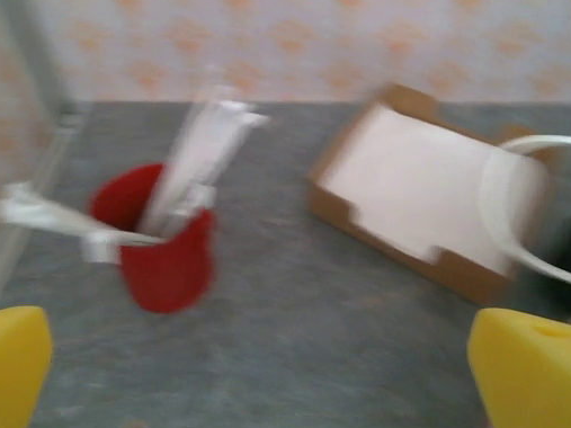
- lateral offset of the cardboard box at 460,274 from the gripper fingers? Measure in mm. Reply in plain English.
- 188 millimeters right to line up with the cardboard box at 460,274.
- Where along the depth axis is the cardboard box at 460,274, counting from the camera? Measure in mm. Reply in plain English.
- I'd say 413 millimeters.
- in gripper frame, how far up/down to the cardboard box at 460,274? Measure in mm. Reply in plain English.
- The gripper's vertical error to the cardboard box at 460,274, expressed in its own frame, is 199 millimeters down.
